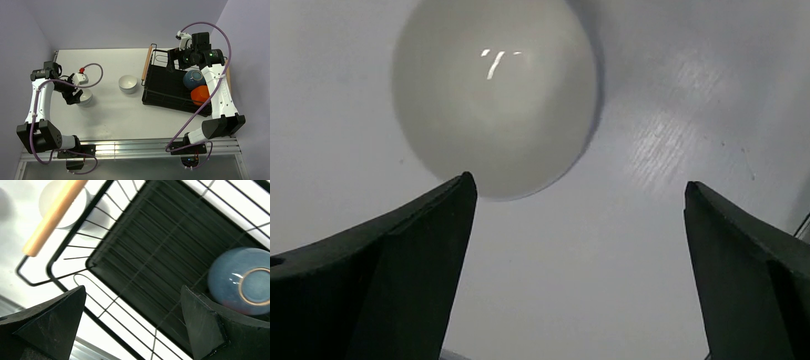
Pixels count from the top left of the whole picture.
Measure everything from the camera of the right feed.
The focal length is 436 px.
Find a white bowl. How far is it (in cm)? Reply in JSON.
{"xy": [496, 81], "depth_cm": 28.1}
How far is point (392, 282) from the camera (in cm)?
9.1
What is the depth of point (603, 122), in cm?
31.6
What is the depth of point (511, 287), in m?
0.360
